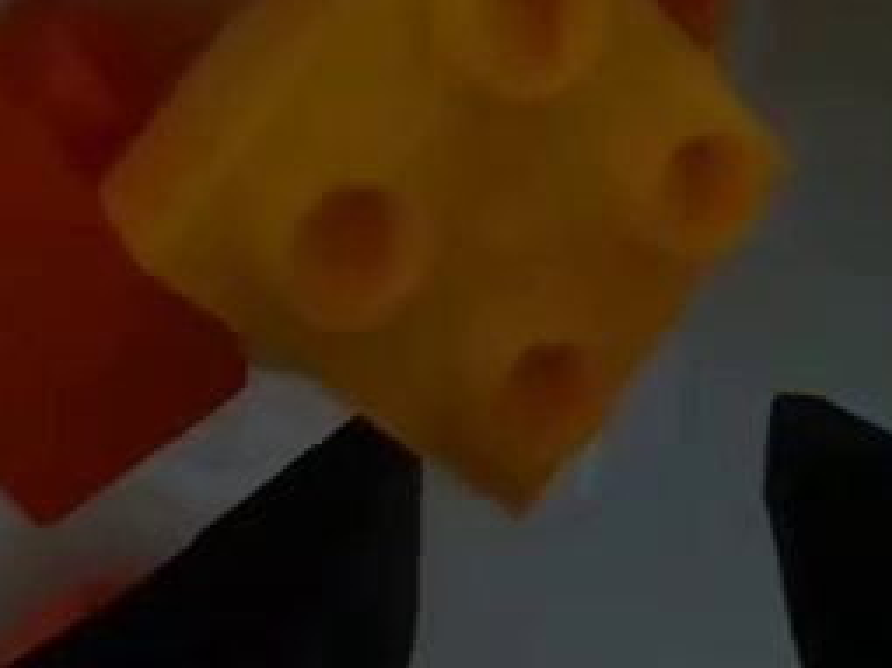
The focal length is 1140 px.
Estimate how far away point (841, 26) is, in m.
0.126
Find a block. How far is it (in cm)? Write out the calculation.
Pixel: (446, 176)
Edge pixels: (260, 0), (668, 324)
Apparent span = sqrt((668 - 260)^2 + (324 - 0)^2) = 521 px
True span ≈ 3.7 cm
Distance from the camera = focal length * true span / apparent span = 1140 * 3.7 / 521 = 8.1 cm
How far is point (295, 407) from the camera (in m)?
0.132
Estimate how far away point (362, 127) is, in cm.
7.4
